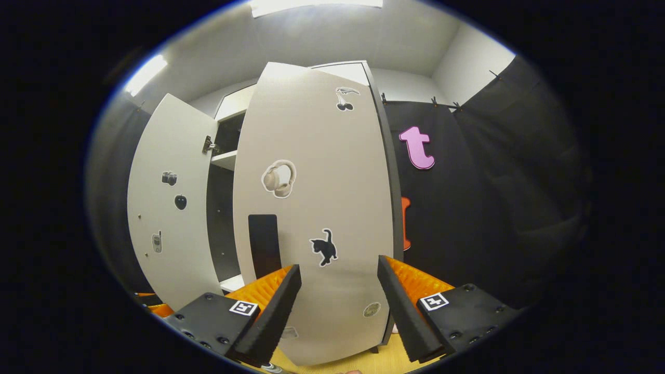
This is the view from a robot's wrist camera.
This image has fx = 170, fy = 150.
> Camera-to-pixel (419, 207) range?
Approx. 74.3 centimetres.
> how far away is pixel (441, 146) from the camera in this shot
Approx. 75.6 centimetres.
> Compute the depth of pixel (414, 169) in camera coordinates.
Approx. 77.0 centimetres.
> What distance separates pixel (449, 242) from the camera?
Approx. 68.5 centimetres.
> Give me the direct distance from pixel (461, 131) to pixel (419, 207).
Approx. 62.7 centimetres.
